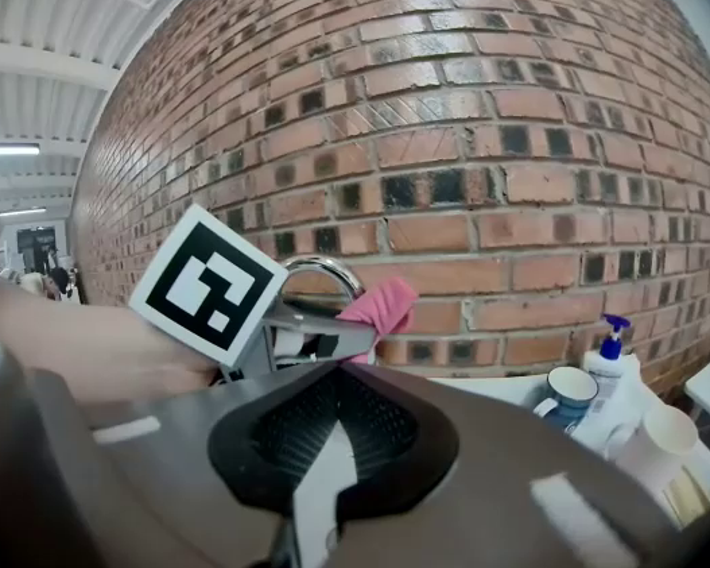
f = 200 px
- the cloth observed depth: 8.1in
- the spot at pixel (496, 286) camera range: 10.3in
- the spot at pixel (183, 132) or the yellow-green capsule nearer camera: Not in frame
